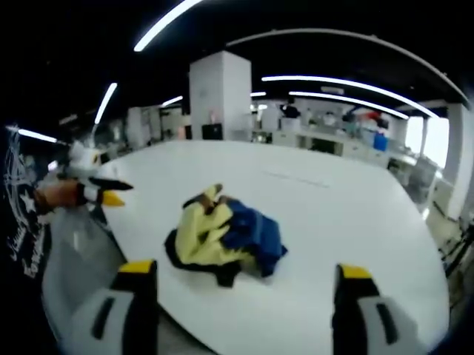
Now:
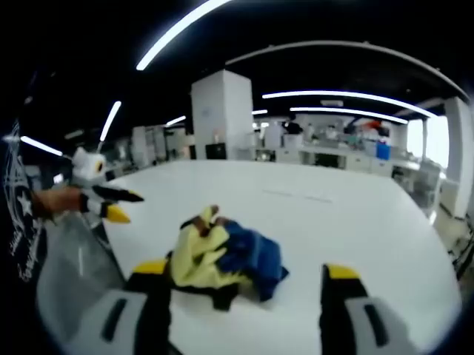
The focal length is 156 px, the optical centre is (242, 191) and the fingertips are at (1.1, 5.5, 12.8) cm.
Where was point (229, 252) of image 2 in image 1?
[232, 229]
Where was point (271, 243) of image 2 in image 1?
[271, 222]
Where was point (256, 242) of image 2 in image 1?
[258, 220]
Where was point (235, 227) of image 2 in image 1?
[238, 205]
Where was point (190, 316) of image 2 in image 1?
[195, 293]
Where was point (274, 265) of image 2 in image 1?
[274, 243]
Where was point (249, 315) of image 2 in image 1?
[252, 291]
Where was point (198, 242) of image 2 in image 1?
[203, 220]
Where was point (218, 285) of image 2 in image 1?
[222, 262]
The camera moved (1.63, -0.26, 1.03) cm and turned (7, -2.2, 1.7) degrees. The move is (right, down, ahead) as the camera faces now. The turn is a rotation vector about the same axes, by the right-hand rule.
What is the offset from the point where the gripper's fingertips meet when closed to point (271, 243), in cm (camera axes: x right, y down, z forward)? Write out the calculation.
In image 1: (271, 222)
Lens distortion: small
Corrected for the turn = (271, 222) rotated by (-7, 2.2, -1.7) degrees = (280, 242)
Shift in x = 280 - 271 = 9 px, too small to triangulate
Depth by eye ≈ 28.4 cm
Right of the camera ≈ 5.5 cm
Down from the camera ≈ 10.1 cm
From the fingertips = (right, down, depth) - fingertips = (5.5, 10.1, 28.4) - (1.1, 5.5, 12.8) = (4.4, 4.6, 15.6) cm
If I closed now, would that point be between the fingertips? no
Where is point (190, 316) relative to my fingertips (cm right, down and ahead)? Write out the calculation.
In image 1: (195, 293)
Lens distortion: too large to triangulate
Depth by eye ≈ 16.4 cm
Right of the camera ≈ -7.7 cm
Down from the camera ≈ 18.4 cm
From the fingertips = (right, down, depth) - fingertips = (-7.7, 18.4, 16.4) - (1.1, 5.5, 12.8) = (-8.8, 12.9, 3.6) cm
If I closed now, would that point be between the fingertips? no
